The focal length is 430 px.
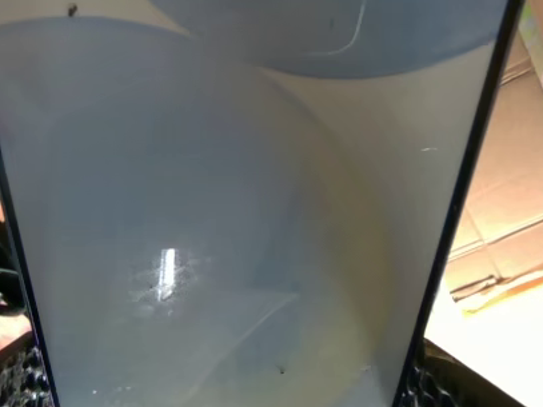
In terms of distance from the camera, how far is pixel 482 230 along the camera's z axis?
0.978 metres

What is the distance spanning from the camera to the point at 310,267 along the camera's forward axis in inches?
3.05

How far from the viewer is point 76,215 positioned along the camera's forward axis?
0.233 ft

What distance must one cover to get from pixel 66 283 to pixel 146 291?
1.5 cm

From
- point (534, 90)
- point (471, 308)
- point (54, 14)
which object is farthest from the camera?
point (471, 308)

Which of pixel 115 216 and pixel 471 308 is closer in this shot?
pixel 115 216

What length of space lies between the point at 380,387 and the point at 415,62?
0.207 feet

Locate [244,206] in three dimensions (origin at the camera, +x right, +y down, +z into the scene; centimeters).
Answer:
(-0.5, 0.0, 7.2)

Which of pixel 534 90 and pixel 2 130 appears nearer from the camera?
pixel 2 130

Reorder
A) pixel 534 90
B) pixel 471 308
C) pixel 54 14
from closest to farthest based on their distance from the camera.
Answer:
pixel 54 14 < pixel 534 90 < pixel 471 308

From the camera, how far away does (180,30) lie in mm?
60

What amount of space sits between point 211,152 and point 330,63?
0.072ft

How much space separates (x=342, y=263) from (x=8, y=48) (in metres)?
0.063

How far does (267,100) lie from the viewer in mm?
65

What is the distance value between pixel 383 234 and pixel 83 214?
0.051 metres

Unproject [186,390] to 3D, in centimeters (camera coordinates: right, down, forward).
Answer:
(-1.8, 3.8, 8.8)

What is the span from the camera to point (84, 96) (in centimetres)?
6.3

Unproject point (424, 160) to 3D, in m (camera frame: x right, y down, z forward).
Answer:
(0.024, -0.007, 0.070)

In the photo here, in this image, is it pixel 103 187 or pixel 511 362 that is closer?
pixel 103 187

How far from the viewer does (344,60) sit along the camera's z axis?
63 millimetres

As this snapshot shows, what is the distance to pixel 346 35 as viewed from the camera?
0.061 m

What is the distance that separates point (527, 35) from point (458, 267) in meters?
0.492

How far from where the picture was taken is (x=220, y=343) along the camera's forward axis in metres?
0.083
